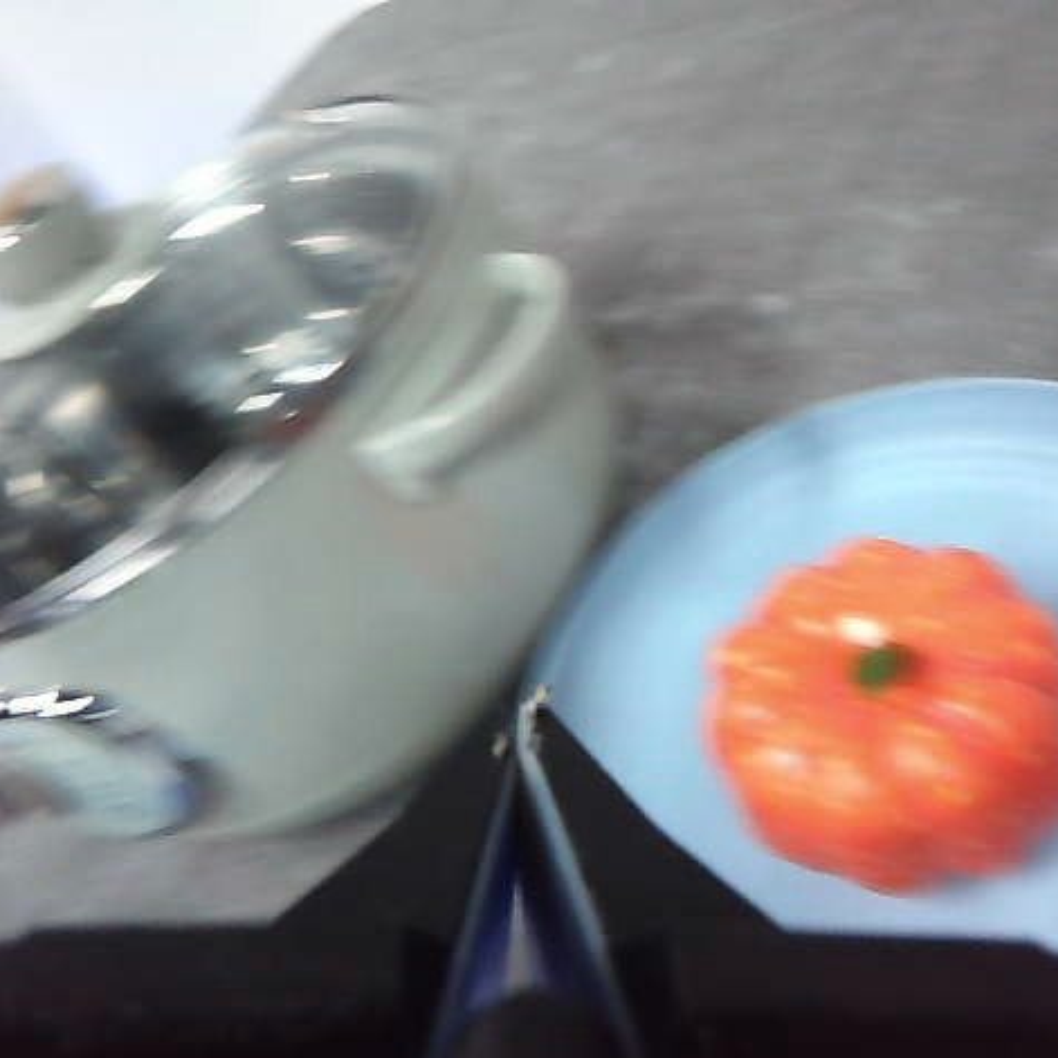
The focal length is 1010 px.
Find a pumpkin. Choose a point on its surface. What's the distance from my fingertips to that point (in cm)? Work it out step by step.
Where the fingertips would meet: pixel (517, 731), depth ≈ 13.4 cm
Pumpkin: pixel (892, 717), depth ≈ 21.1 cm
Forward = object depth - fingertip depth = 21.1 - 13.4 = 7.7 cm
Right of the fingertips ≈ 7.8 cm
Down from the fingertips ≈ 1.2 cm
Total distance = √(forward² + right² + down²) = √(7.7² + 7.8² + 1.2²) = 11.0 cm
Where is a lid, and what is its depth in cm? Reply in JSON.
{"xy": [120, 302], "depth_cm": 29.9}
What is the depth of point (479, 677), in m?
0.306
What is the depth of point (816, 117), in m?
0.463
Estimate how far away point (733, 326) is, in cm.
40.4
